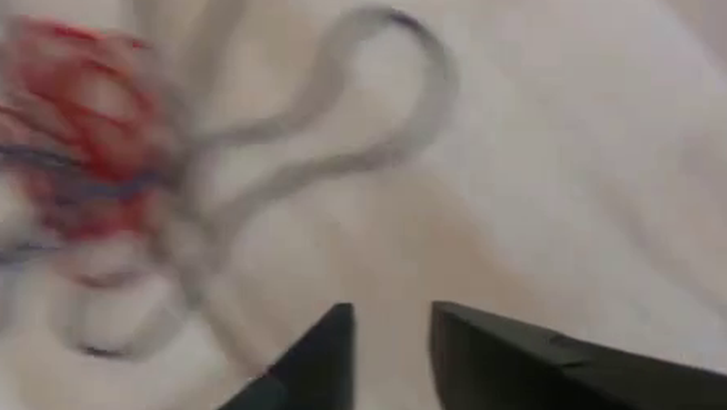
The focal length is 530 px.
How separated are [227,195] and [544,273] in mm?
103

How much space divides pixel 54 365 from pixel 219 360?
57mm

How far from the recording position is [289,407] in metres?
0.06

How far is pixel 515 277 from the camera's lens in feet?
0.53

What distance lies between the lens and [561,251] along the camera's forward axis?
162 millimetres

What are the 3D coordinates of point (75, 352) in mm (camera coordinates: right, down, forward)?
(-96, 49, 167)

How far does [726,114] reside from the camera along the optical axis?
0.16 metres

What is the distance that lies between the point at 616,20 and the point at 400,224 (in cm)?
9.2

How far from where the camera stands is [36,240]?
0.557ft

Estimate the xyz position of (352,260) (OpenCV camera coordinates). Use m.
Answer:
(-0.004, 0.018, 0.165)

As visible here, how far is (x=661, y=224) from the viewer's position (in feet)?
0.53

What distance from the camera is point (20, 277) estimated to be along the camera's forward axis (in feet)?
0.56

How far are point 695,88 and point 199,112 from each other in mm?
155

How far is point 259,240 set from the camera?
0.548 feet

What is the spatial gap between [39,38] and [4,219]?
63 millimetres

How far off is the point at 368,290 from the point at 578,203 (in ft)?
0.23

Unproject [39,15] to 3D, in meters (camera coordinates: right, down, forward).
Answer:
(-0.111, -0.065, 0.177)

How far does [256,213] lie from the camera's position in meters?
0.17
